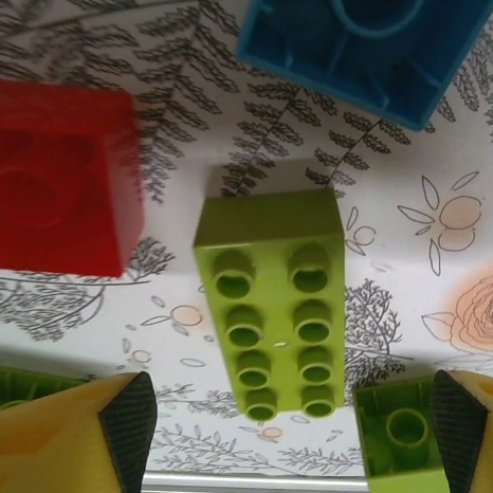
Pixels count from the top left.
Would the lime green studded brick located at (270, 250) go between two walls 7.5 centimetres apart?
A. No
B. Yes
B
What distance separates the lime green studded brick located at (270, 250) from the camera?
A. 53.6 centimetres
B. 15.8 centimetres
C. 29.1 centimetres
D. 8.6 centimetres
D
